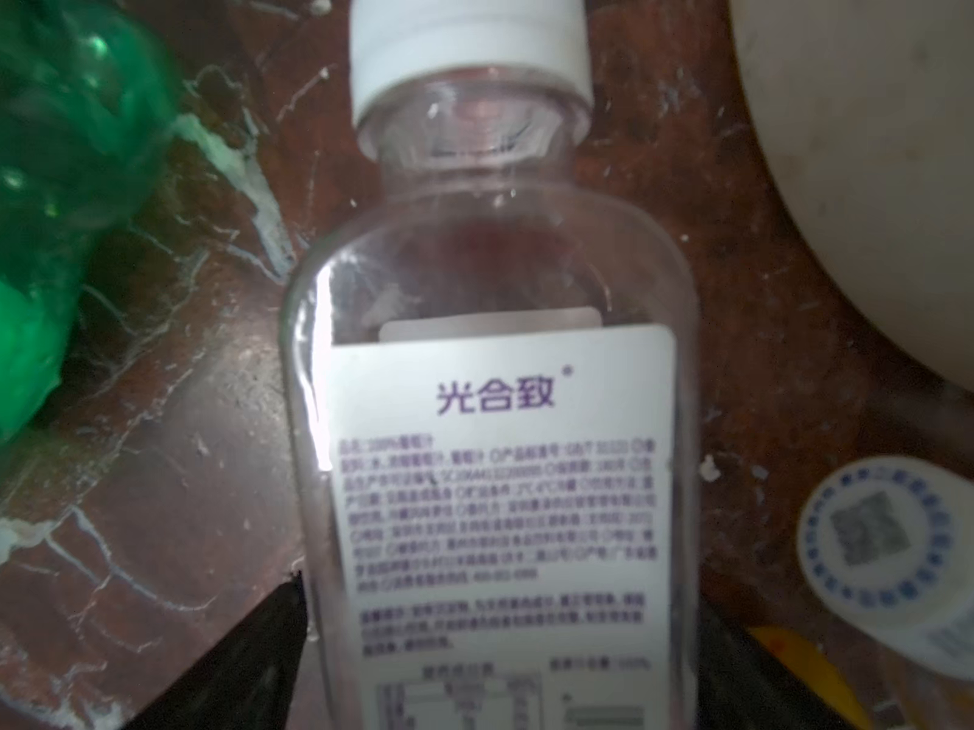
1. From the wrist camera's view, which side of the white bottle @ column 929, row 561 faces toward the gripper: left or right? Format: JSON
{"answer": "left"}
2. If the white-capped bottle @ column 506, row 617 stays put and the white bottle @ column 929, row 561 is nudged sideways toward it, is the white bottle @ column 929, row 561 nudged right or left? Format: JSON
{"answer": "left"}
